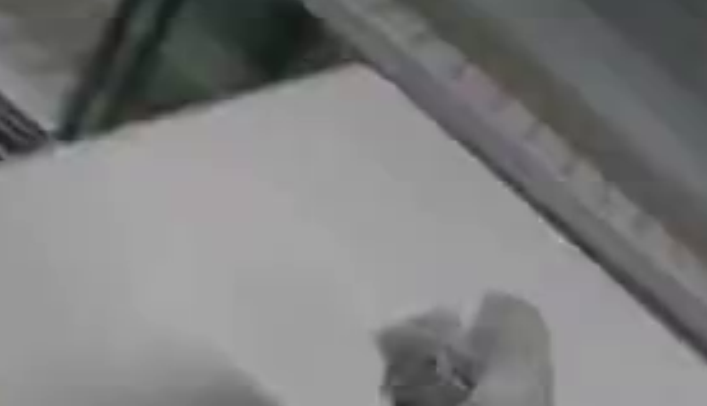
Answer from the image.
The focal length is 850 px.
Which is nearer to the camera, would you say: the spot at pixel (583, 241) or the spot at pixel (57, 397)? The spot at pixel (57, 397).
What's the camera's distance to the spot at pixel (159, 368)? 0.294m.
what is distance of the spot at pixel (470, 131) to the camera 0.975m.
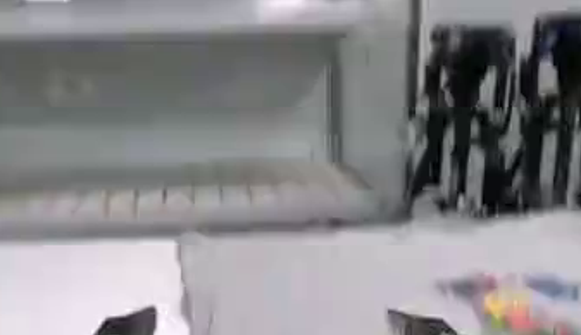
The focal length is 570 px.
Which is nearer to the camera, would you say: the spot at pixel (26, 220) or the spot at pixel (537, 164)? The spot at pixel (26, 220).
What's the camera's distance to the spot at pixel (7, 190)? 1.203m.
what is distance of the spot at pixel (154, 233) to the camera 1.084m.
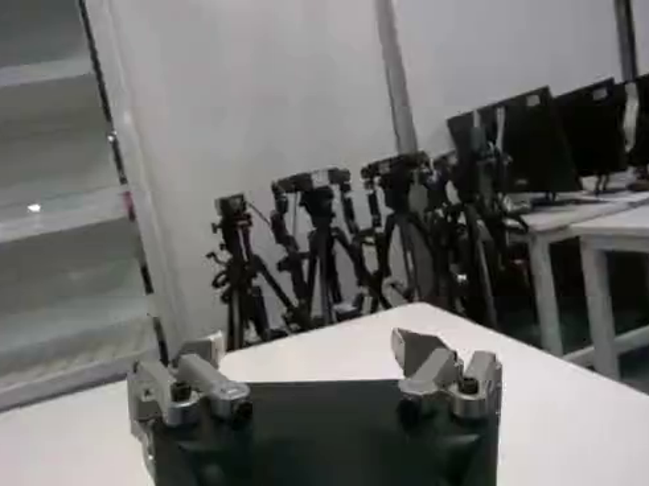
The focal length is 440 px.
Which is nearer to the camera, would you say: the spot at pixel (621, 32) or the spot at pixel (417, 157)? The spot at pixel (417, 157).
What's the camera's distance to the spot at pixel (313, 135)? 1.803m.
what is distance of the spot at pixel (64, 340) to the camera 1.277m.
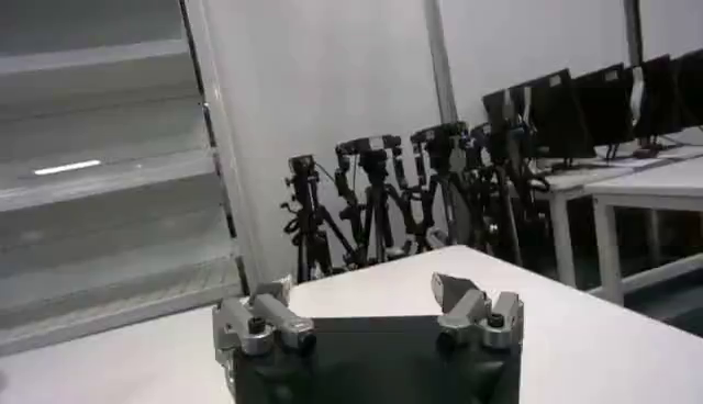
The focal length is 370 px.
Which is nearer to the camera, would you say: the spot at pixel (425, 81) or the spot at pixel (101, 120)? The spot at pixel (101, 120).
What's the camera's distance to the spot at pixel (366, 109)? 1.781m.
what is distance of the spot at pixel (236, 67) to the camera 1.590m.
